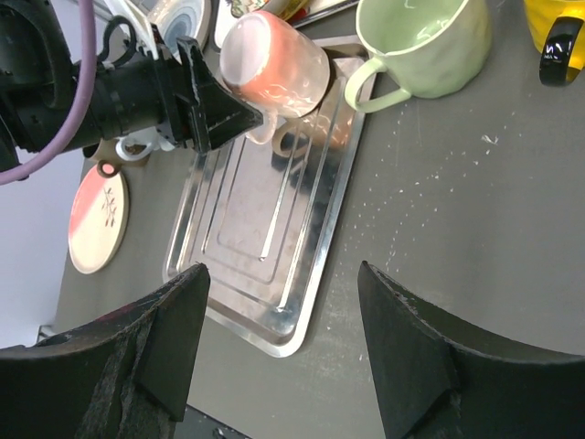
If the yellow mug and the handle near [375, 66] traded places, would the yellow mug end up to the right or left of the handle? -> Left
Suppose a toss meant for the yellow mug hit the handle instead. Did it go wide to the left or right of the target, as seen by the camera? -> Left
